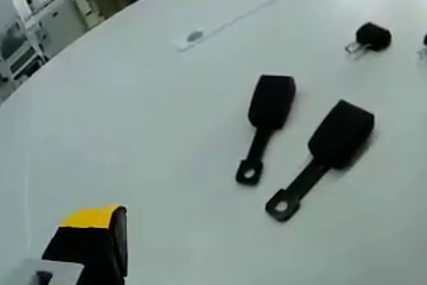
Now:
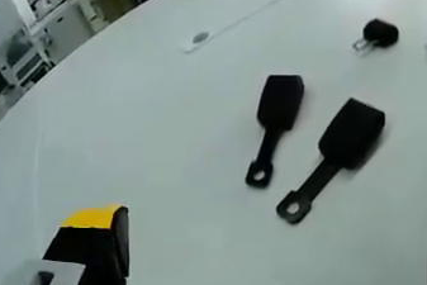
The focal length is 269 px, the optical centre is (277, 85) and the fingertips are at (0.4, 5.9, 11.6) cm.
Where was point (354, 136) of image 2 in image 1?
[344, 137]
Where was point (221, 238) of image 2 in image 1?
[209, 237]
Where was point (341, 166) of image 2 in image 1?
[330, 166]
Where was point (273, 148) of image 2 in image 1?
[263, 147]
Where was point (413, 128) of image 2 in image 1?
[403, 131]
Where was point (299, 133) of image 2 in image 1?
[290, 133]
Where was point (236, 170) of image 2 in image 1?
[226, 168]
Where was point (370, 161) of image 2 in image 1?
[359, 162]
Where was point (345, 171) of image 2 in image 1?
[334, 171]
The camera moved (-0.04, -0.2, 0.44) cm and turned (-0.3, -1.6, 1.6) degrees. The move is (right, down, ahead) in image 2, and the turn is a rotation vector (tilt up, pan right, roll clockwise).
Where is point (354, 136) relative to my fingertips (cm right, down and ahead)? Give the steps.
Match in image 1: (344, 137)
Lens distortion: small
Corrected for the turn = (344, 137) rotated by (0.3, 1.6, -1.6) degrees = (353, 134)
Disparity in y = 134 - 136 = -2 px, too small to triangulate
Depth: about 27.7 cm
Right of the camera: about 8.2 cm
Down from the camera: about 5.5 cm
From the fingertips = (right, down, depth) - fingertips = (8.2, 5.5, 27.7) - (0.4, 5.9, 11.6) = (7.8, -0.4, 16.1) cm
Between the fingers? no
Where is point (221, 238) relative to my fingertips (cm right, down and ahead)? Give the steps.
Match in image 1: (209, 237)
Lens distortion: too large to triangulate
Depth: about 25.3 cm
Right of the camera: about -6.1 cm
Down from the camera: about 16.5 cm
From the fingertips = (right, down, depth) - fingertips = (-6.1, 16.5, 25.3) - (0.4, 5.9, 11.6) = (-6.5, 10.6, 13.7) cm
Between the fingers? no
